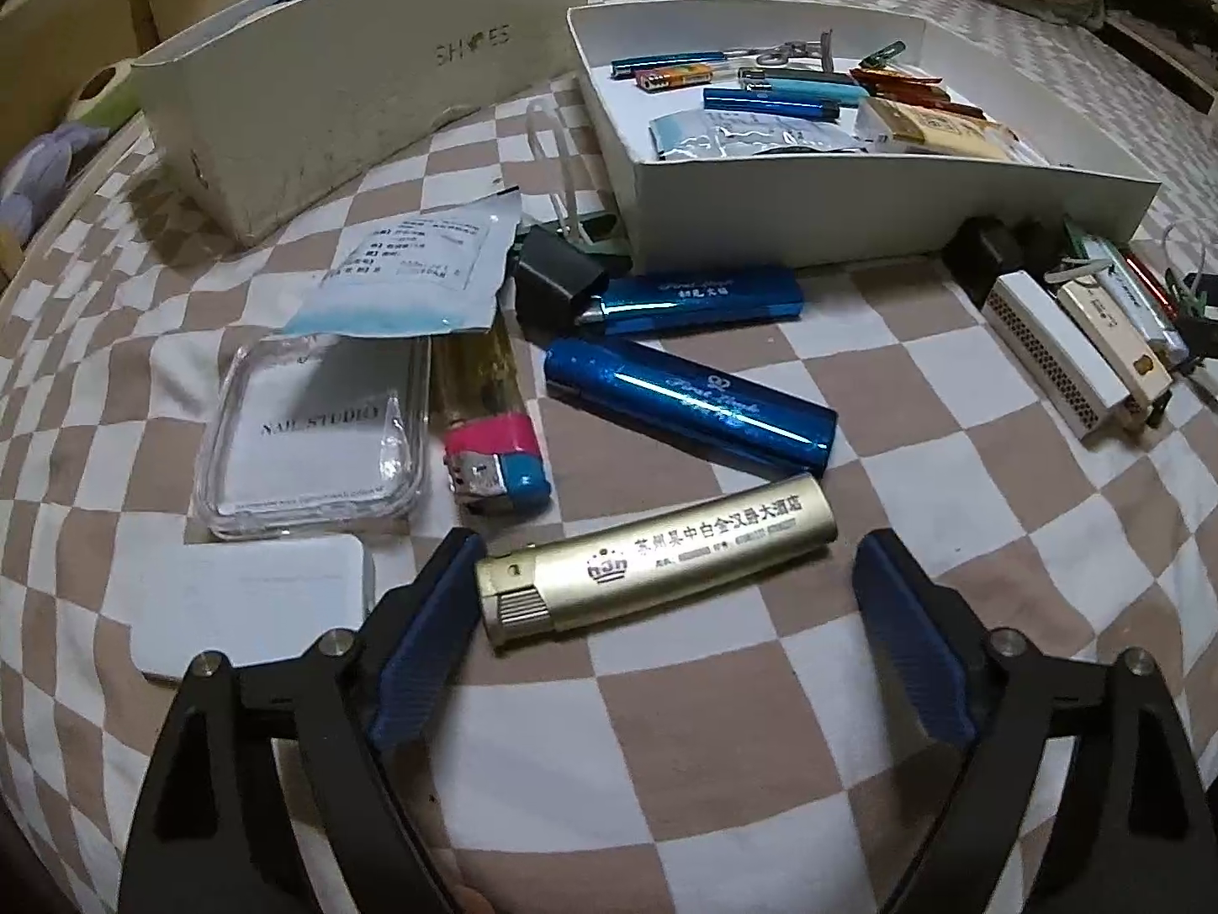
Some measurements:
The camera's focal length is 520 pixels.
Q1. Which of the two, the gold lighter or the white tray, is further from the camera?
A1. white tray

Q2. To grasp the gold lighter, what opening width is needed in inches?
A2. 0.7

